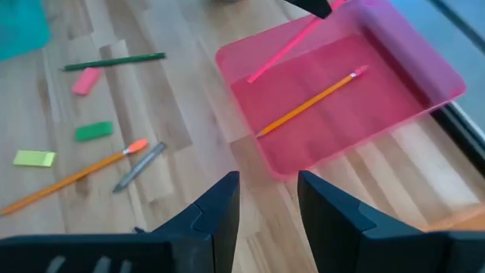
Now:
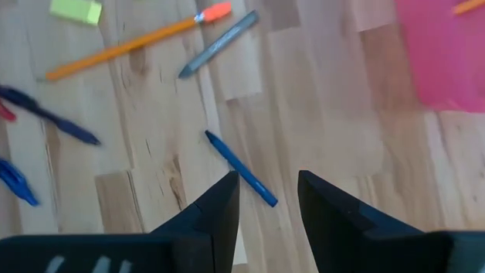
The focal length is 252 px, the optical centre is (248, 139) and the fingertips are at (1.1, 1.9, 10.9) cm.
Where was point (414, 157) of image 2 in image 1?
[278, 214]
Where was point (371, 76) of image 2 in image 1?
[241, 168]
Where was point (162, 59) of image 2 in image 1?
[101, 182]
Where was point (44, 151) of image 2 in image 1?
out of view
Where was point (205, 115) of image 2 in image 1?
[134, 216]
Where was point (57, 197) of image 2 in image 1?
out of view
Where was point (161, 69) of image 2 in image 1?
[100, 189]
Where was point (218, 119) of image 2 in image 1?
[143, 217]
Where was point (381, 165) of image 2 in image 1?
[259, 225]
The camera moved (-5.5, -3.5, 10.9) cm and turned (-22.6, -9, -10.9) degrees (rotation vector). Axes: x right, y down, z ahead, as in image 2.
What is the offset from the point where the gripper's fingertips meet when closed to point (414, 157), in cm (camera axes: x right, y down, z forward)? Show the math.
Same point in image 1: (278, 214)
Lens distortion: small
Corrected for the turn = (278, 214) rotated by (22.6, 9, 10.9) degrees = (312, 121)
Parallax in x = 312 - 414 = -102 px
Pixels from centre = 312 - 248 = 64 px
Depth = (focal length * move right - pixels from centre * move ahead) / parallax = (252 * (-5.5) - 64 * 10.9) / (-102) = (-1386 - 697.6) / (-102) = -2083.6 / (-102) = 20.4 cm
Right of the camera: about 13.6 cm
Down from the camera: about 1.5 cm
From the fingertips = (right, down, depth) - fingertips = (13.6, 1.5, 20.4) - (1.1, 1.9, 10.9) = (12.5, -0.4, 9.5) cm
Would the fingertips close on that exact spot? no
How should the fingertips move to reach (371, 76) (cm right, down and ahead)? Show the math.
Same point in image 1: (241, 168)
Lens distortion: small
Corrected for the turn = (241, 168) rotated by (22.6, 9, 10.9) degrees = (286, 69)
Parallax in x = 286 - 371 = -85 px
Pixels from centre = 286 - 248 = 38 px
Depth = (focal length * move right - pixels from centre * move ahead) / parallax = (252 * (-5.5) - 38 * 10.9) / (-85) = (-1386 - 414.2) / (-85) = -1800.2 / (-85) = 21.2 cm
Right of the camera = (x - centre x) * depth / focal length = (371 - 248) * 21.2 / 252 = 10.3 cm
Down from the camera = (y - centre y) * depth / focal length = (76 - 139) * 21.2 / 252 = -5.3 cm
From the fingertips = (right, down, depth) - fingertips = (10.3, -5.3, 21.2) - (1.1, 1.9, 10.9) = (9.2, -7.2, 10.3) cm
Would the fingertips close on that exact spot? no
